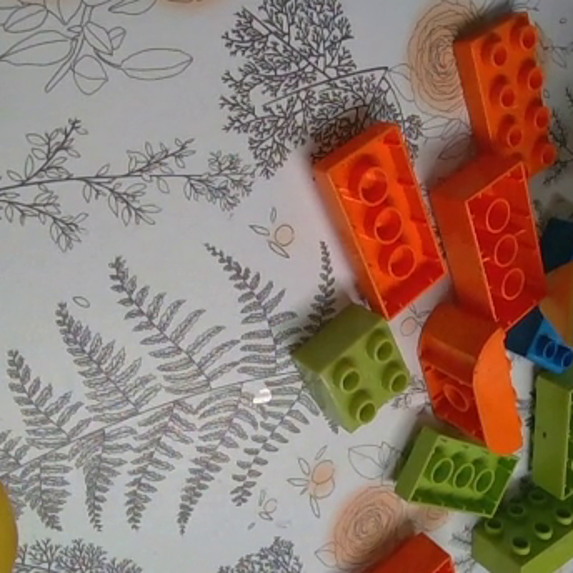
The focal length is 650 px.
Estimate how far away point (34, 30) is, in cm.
16.1
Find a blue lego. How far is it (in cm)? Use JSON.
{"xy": [568, 240], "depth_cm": 28.7}
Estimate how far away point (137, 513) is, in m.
0.213
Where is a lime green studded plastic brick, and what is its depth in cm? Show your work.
Position in the image: (353, 370)
Edges: (322, 330), (386, 402)
Size in pixels = √((386 - 322)² + (402 - 330)²) = 96 px
True size ≈ 3.5 cm
Depth = focal length · true size / size in pixels = 650 · 3.5 / 96 = 23.7 cm
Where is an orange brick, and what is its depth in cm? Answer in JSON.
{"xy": [365, 179], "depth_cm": 22.1}
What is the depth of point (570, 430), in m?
0.316
